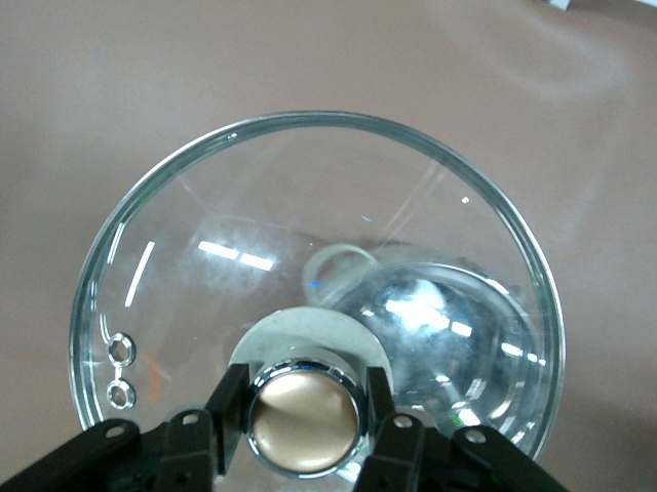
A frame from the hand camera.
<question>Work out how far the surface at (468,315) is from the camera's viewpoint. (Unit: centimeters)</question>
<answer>20 centimeters.</answer>
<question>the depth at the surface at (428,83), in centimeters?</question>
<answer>47 centimeters.</answer>
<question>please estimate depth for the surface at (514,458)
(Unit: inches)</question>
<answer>4 inches.</answer>
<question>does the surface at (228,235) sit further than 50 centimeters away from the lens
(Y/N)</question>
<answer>N.</answer>
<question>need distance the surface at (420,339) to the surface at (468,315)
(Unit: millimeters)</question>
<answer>28 millimeters.</answer>
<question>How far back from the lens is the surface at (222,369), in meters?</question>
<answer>0.22 meters.</answer>
